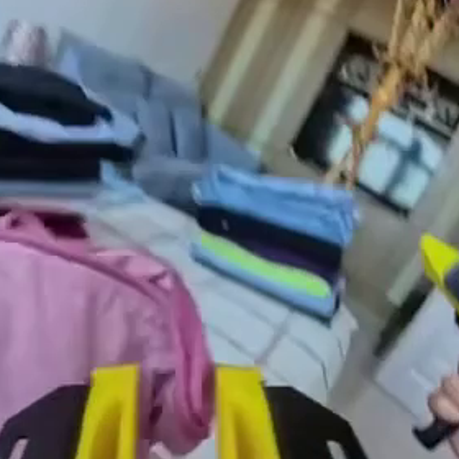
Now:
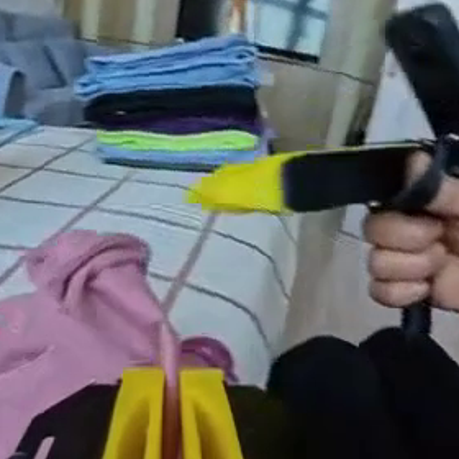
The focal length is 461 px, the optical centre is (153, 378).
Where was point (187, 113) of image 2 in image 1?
[279, 244]
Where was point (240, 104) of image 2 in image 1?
[327, 256]
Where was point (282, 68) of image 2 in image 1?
[373, 211]
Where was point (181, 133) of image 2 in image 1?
[267, 259]
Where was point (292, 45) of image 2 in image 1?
[390, 190]
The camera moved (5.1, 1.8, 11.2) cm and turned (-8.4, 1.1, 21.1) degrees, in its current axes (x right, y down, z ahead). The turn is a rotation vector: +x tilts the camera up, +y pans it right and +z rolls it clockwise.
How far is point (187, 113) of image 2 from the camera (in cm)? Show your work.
In image 1: (279, 244)
Lens distortion: too large to triangulate
Depth: about 92.2 cm
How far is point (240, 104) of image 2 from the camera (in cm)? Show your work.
In image 1: (327, 256)
Lens distortion: too large to triangulate
Depth: about 89.4 cm
